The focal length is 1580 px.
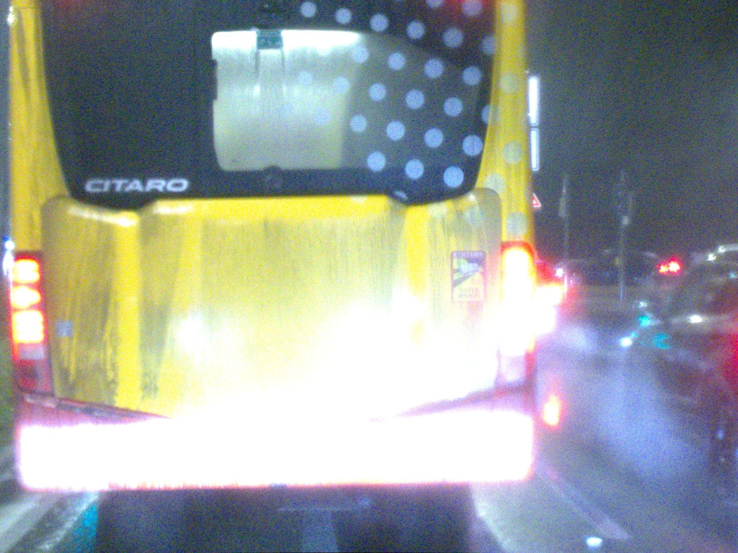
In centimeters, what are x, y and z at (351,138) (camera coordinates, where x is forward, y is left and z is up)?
(713, 8, 62)

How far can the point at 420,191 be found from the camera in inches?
281

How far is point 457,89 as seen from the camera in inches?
281

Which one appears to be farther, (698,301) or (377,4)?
(698,301)

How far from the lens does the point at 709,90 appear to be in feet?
36.6

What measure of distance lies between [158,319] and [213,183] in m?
0.66

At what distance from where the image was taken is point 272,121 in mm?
7132

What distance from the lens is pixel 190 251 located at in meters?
7.11

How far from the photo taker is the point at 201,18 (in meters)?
7.08

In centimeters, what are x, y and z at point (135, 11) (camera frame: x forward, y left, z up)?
(706, 105, 118)

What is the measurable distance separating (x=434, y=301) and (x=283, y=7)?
1.48m

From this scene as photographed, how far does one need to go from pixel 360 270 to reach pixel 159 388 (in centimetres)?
105

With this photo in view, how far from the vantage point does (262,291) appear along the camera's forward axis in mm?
7127

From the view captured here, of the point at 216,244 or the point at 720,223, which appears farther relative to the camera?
the point at 720,223

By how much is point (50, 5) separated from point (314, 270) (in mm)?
1682

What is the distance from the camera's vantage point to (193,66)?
710 centimetres

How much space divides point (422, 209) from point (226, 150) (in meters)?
0.93

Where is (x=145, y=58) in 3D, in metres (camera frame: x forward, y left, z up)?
(7.06, 1.00, 0.97)

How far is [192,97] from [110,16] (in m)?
0.52

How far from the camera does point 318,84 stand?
23.5 ft
